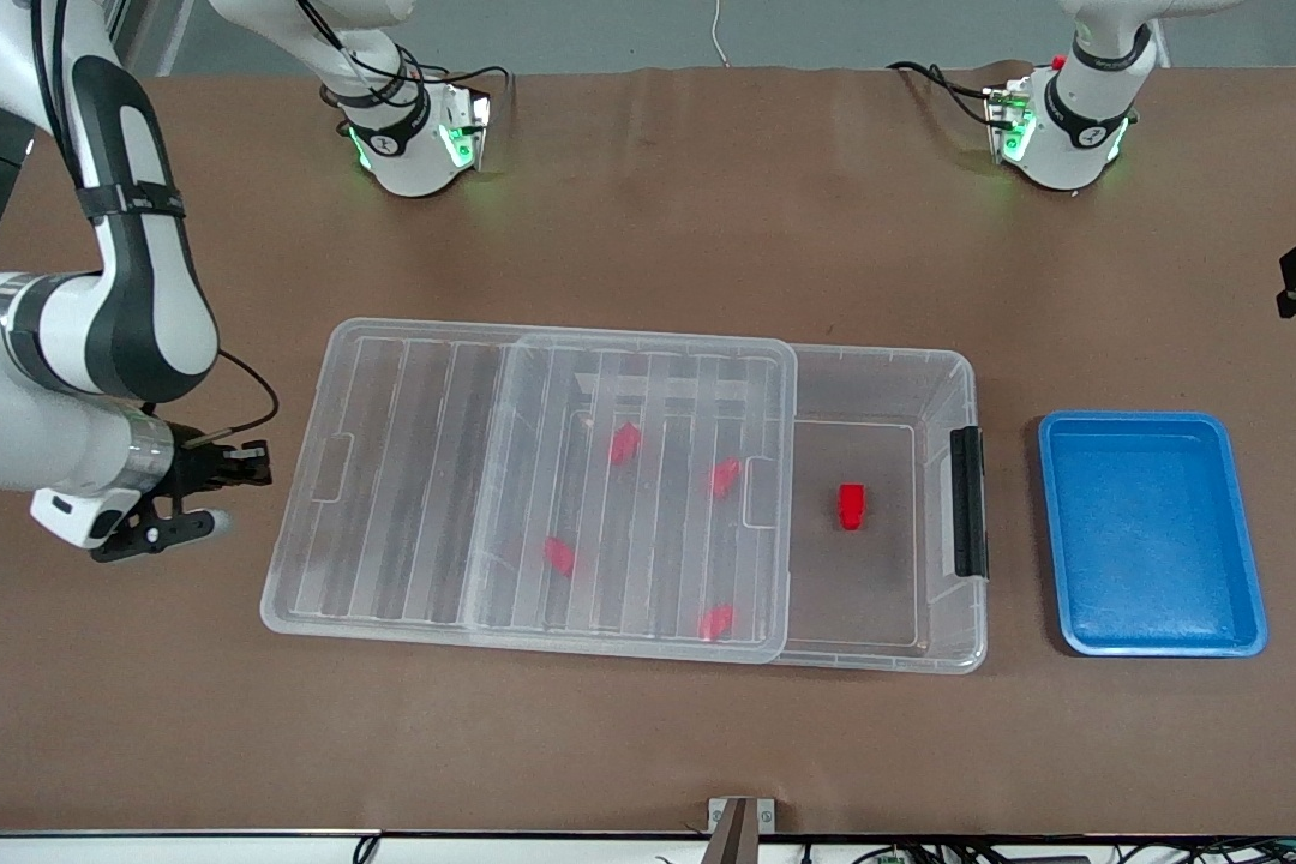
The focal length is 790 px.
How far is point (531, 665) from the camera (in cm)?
103.8
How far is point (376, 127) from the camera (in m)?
1.163
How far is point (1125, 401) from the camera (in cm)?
114.8
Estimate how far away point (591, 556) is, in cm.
90.7
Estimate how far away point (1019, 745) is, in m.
0.990
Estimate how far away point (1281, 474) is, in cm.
110.9
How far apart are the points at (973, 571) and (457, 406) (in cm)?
63.7
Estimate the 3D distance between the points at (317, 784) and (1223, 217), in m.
1.544
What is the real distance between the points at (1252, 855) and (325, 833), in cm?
112.2
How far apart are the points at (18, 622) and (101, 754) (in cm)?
22.8
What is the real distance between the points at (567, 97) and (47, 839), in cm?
128.0
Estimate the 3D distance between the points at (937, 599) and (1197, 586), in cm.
34.6
